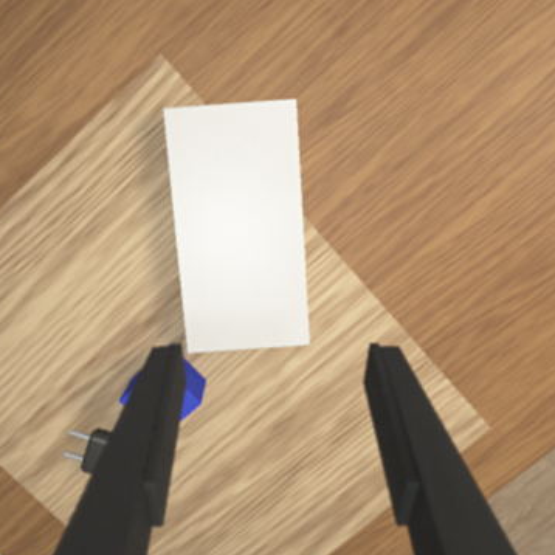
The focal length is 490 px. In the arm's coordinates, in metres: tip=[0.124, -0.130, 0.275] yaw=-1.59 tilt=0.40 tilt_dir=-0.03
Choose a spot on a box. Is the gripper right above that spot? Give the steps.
Box: at (239, 224)
Spot straight below the gripper: (261, 226)
Gap right in the image: about -0.015 m
Gap up in the image: about 0.002 m
Image right, in the arm's axes = (cos(yaw), sin(yaw)) = (cos(-1.59), sin(-1.59)) = (-0.019, -1.000)
Image up, in the arm's axes = (-sin(yaw), cos(yaw)) = (1.000, -0.019)
Move = gap right * image right + gap up * image up = -0.015 * (-0.019, -1.000) + 0.002 * (1.000, -0.019) = (0.002, 0.015) m
Target = tip + move = (0.124, -0.130) + (0.002, 0.015) = (0.126, -0.115) m
Distance to move = sqrt(0.002^2 + 0.015^2) = 0.015 m
Lined up (within 0.02 m)? 0.015 < 0.02, so yes
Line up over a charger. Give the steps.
Charger: at (90, 448)
Spot straight below the gripper: (261, 226)
Gap right in the image: about -0.130 m
Gap up in the image: about -0.172 m
Image right, in the arm's axes = (cos(yaw), sin(yaw)) = (cos(-1.59), sin(-1.59)) = (-0.019, -1.000)
Image up, in the arm's axes = (-sin(yaw), cos(yaw)) = (1.000, -0.019)
Move = gap right * image right + gap up * image up = -0.130 * (-0.019, -1.000) + (-0.172) * (1.000, -0.019) = (-0.170, 0.133) m
Target = tip + move = (0.124, -0.130) + (-0.170, 0.133) = (-0.046, 0.003) m
Distance to move = sqrt((-0.170)^2 + 0.133^2) = 0.216 m
Lined up before the move (within 0.02 m)? 0.216 >= 0.02, so no
